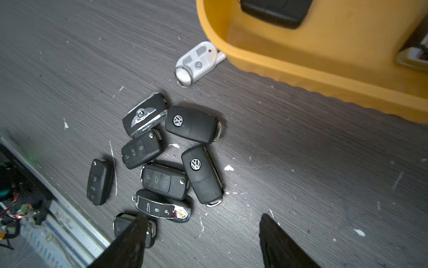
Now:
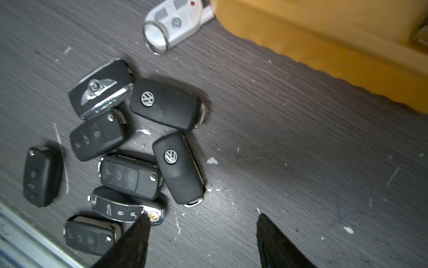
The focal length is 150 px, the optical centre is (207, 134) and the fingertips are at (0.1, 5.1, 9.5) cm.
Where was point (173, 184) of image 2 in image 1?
[198, 186]
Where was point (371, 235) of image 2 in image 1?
[384, 238]
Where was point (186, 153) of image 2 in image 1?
[207, 162]
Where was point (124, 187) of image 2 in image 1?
[160, 189]
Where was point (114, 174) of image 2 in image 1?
[152, 178]
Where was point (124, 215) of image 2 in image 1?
[160, 212]
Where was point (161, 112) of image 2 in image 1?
[187, 130]
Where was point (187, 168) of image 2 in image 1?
[208, 173]
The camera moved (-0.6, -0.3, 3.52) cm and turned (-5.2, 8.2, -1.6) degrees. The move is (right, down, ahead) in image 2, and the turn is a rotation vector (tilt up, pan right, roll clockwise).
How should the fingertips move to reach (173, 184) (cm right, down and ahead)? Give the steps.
In image 1: (198, 186)
Lens distortion: small, but non-square pixels can throw off triangulation
Depth: about 13.6 cm
Right of the camera: about -3.1 cm
Down from the camera: about 4.2 cm
Offset = (right, down, depth) - fingertips = (-3.1, 4.2, 13.6) - (0.1, 5.1, 9.5) = (-3.2, -0.9, 4.1) cm
Between the fingers? no
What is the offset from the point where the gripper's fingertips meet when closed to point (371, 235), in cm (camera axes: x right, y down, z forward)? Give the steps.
In image 1: (384, 238)
Lens distortion: small
With the camera's turn undone = (384, 238) rotated by (5.2, -8.2, 1.6) degrees = (331, 211)
Parallax in x = 331 - 371 = -40 px
Pixels from centre = 331 - 207 = 124 px
Depth = (focal length * move right - pixels from centre * move ahead) / parallax = (150 * (-0.6) - 124 * 3.52) / (-40) = (-90 - 436.48) / (-40) = -526.48 / (-40) = 13.2 cm
Right of the camera: about 14.5 cm
Down from the camera: about 8.2 cm
Offset = (right, down, depth) - fingertips = (14.5, 8.2, 13.2) - (0.1, 5.1, 9.5) = (14.4, 3.1, 3.7) cm
Between the fingers? no
